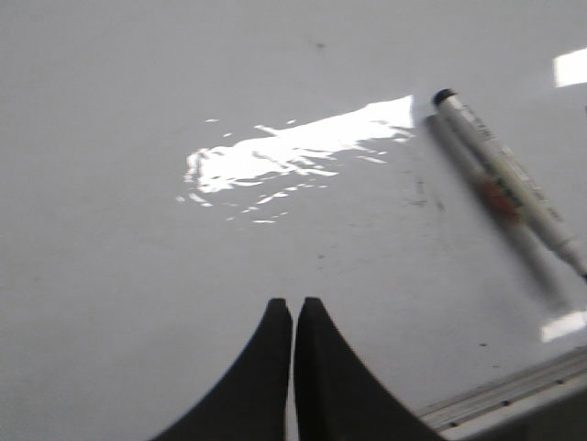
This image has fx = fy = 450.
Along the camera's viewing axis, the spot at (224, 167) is 24.5 cm out.
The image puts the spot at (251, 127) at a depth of 25.6 cm.
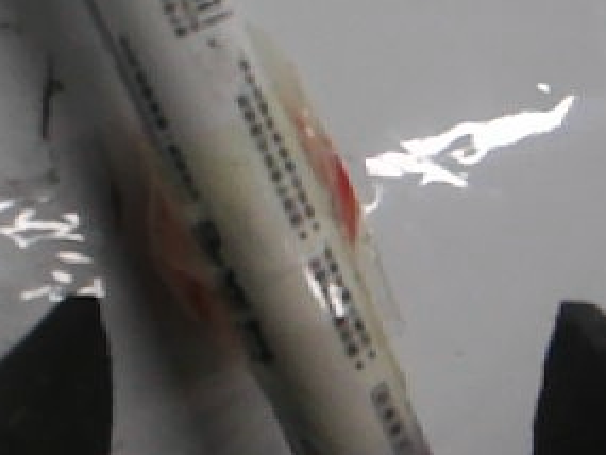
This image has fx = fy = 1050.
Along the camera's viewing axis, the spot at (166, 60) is 11.6 cm out.
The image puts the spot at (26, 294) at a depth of 13.1 cm.
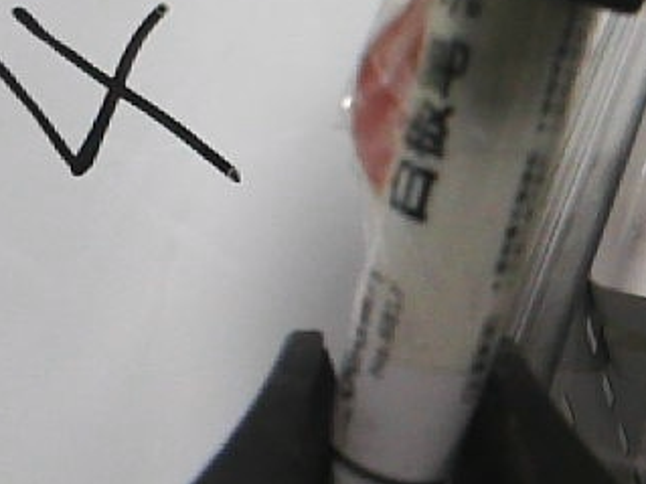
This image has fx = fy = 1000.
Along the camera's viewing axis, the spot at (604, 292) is 42.6 cm out.
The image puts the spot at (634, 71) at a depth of 29.3 cm.
